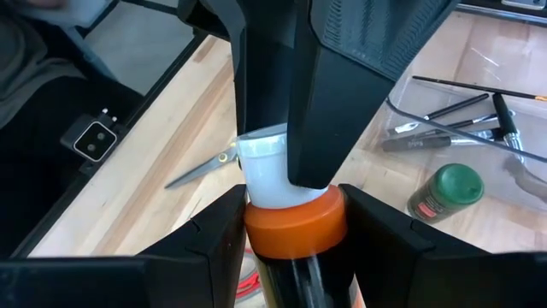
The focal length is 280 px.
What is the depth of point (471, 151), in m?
0.31
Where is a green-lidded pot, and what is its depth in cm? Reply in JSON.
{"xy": [449, 193], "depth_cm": 20.3}
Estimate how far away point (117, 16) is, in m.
1.95
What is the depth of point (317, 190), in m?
0.08
